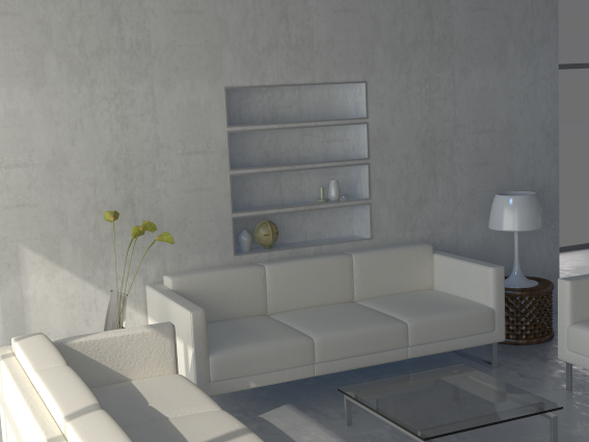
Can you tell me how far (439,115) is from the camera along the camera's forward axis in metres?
5.93

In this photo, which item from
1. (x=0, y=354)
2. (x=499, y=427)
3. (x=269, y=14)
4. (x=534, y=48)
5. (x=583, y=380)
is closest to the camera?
(x=0, y=354)

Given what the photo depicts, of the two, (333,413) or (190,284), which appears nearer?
(333,413)

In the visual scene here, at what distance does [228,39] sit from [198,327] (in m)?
1.74

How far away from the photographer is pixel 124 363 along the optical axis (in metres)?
4.15

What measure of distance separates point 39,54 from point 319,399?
235 centimetres

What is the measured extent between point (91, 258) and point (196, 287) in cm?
60

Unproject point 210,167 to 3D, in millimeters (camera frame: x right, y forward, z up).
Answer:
(-486, 5313, 305)

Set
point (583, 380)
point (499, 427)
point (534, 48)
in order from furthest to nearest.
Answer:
point (534, 48) > point (583, 380) > point (499, 427)

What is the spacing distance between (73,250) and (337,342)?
5.01ft

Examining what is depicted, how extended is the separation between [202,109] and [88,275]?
1.13 meters

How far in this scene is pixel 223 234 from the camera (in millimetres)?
5394

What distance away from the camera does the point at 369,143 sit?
18.8 feet

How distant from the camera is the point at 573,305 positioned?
15.7ft

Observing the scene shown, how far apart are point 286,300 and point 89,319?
1.12 m

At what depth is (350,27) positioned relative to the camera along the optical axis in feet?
18.4

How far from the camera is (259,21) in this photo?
5346 millimetres

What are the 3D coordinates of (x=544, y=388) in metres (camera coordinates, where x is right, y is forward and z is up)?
(1.34, 4.92, -0.89)

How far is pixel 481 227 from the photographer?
616cm

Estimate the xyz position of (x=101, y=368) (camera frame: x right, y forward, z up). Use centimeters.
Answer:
(-86, 411, -66)

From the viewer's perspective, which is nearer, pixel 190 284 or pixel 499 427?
pixel 499 427

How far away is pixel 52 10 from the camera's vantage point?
4.85 meters

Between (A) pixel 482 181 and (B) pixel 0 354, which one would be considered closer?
(B) pixel 0 354
